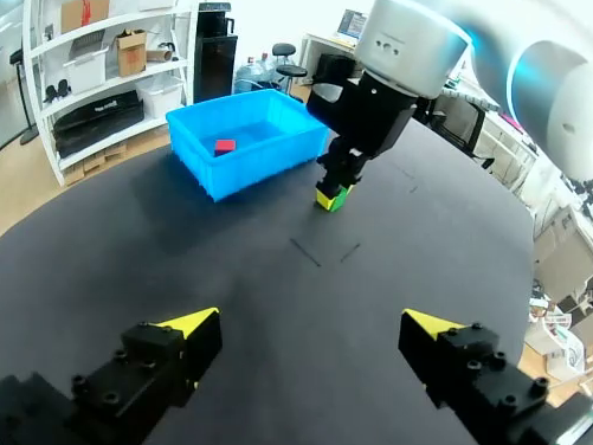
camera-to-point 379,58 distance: 0.167 m
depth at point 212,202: 0.323 m
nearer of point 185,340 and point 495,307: point 185,340
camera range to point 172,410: 0.155 m
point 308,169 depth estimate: 0.405 m
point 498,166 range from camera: 2.041 m
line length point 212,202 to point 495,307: 0.453 m
